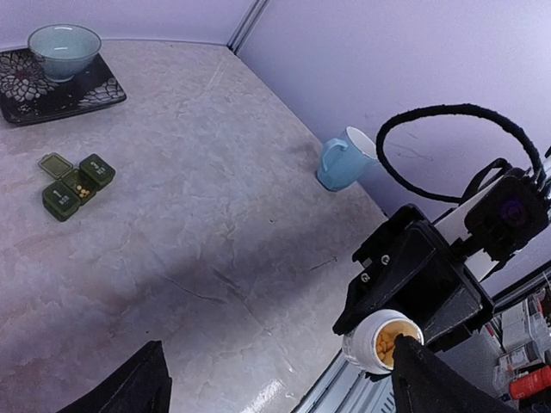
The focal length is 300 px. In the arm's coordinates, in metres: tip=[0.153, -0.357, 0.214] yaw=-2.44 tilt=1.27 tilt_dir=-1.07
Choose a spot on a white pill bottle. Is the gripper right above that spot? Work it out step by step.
White pill bottle: pixel (360, 342)
Spot straight below the gripper: (157, 400)
Gap right in the image ≈ 0.035 m
Gap up in the image ≈ 0.009 m
Image right, in the arm's axes = (cos(yaw), sin(yaw)) = (cos(-2.44), sin(-2.44)) = (-0.764, -0.645)
Image up, in the arm's axes = (-sin(yaw), cos(yaw)) = (0.645, -0.764)
Move = gap right × image right + gap up × image up = 0.035 × (-0.764, -0.645) + 0.009 × (0.645, -0.764) = (-0.021, -0.029) m
New position = tip + move = (0.153, -0.357) + (-0.021, -0.029) = (0.132, -0.386) m
Distance to move = √((-0.021)² + (-0.029)²) = 0.036 m
Lined up (within 0.02 m)? 0.036 ≥ 0.02, so no
